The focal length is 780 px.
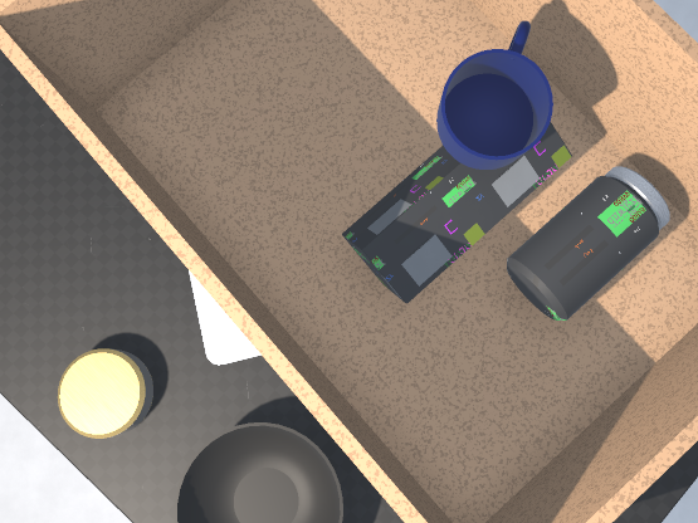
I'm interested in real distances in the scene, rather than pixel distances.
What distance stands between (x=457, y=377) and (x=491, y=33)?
363 mm

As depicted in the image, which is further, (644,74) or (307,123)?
(307,123)

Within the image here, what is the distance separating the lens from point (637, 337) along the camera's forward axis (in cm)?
76.6

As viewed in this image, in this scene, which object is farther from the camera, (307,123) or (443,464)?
(307,123)

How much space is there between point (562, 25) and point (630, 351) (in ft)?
1.051

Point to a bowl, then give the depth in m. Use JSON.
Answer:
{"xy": [258, 492], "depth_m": 0.762}

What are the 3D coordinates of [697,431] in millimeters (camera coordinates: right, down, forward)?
(243, 119, 542)

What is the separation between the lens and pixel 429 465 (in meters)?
0.759

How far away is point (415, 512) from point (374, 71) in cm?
46.6

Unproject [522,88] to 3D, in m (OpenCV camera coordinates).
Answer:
(0.156, -0.155, 0.695)

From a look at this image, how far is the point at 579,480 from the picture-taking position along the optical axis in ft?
2.065

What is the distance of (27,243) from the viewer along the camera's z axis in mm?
815

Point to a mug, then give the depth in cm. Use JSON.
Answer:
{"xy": [494, 106], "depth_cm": 69.9}

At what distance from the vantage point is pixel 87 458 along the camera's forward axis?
0.780m

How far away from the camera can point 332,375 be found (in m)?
0.776

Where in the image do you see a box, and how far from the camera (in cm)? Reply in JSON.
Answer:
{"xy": [445, 213], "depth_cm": 71.4}

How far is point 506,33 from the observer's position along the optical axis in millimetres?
812

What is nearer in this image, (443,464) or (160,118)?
(443,464)

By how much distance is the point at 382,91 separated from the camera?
816mm

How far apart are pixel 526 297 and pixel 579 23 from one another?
263mm

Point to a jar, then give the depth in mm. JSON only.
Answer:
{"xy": [587, 242], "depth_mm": 702}
